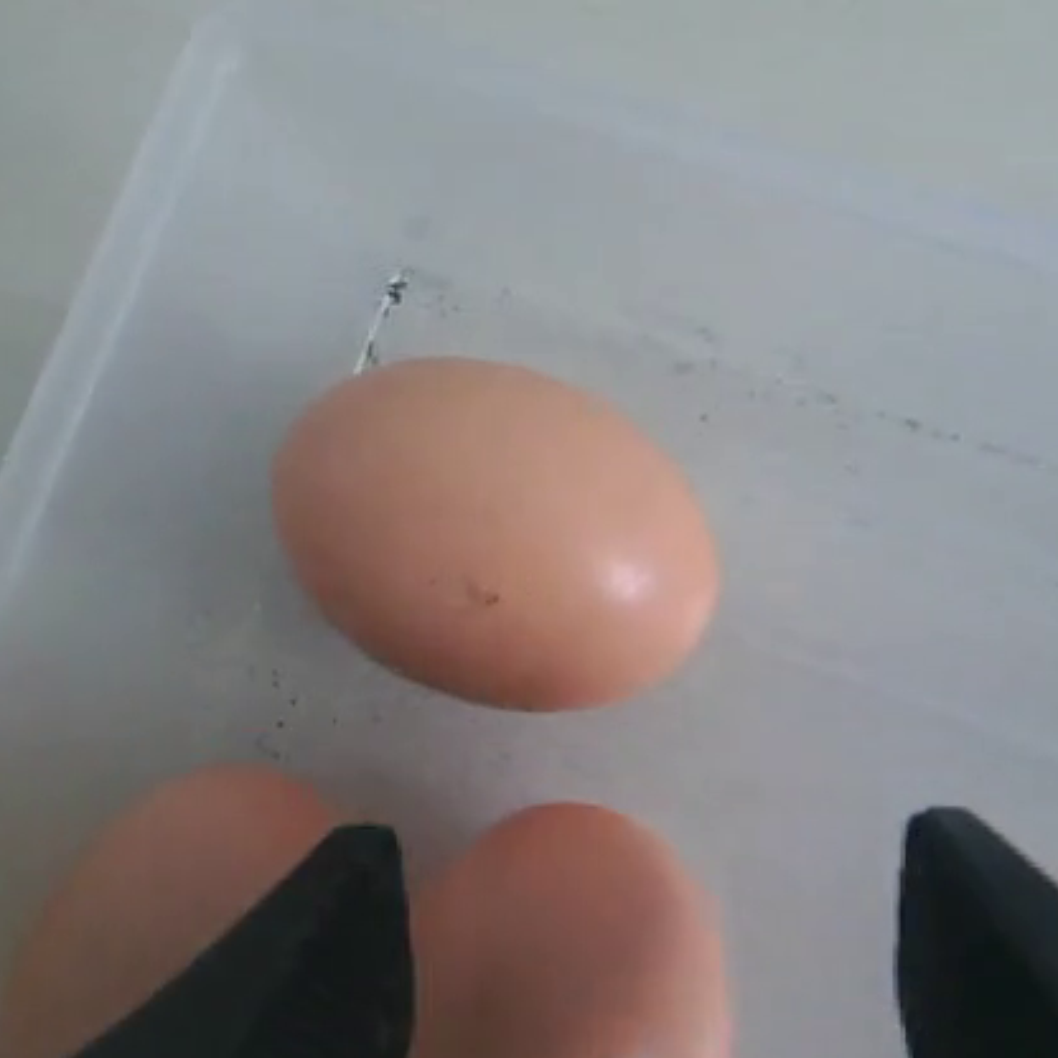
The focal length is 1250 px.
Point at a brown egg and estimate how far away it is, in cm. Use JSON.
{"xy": [476, 520], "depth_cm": 14.7}
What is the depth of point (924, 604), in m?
0.18
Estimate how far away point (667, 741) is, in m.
0.18
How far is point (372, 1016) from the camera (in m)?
0.10
